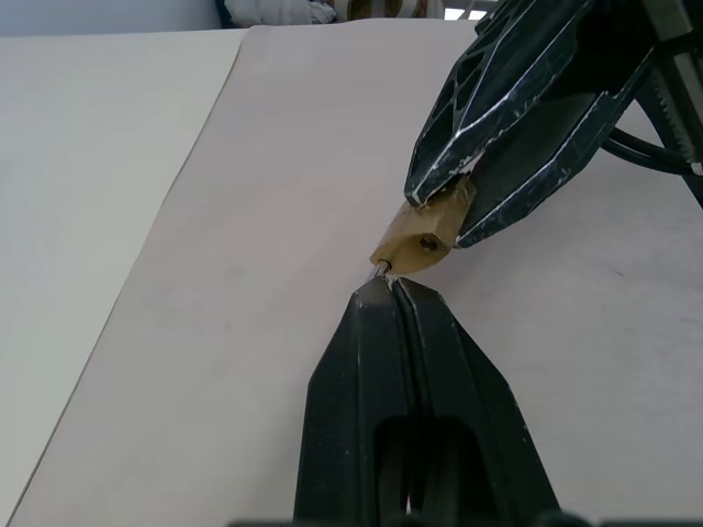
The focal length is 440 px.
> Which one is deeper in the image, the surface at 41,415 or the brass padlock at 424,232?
The surface at 41,415
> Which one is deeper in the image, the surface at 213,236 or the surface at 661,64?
The surface at 213,236
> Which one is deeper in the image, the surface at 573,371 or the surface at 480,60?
The surface at 573,371
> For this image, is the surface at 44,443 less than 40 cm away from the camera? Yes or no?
Yes
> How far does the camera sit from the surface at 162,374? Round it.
24 cm
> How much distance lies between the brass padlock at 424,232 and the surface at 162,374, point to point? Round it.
20 cm
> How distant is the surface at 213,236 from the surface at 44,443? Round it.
15 cm
